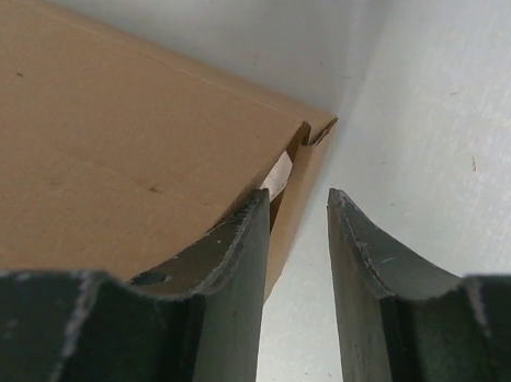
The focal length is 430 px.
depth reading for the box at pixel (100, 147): 0.153 m
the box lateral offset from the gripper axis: left 0.071 m
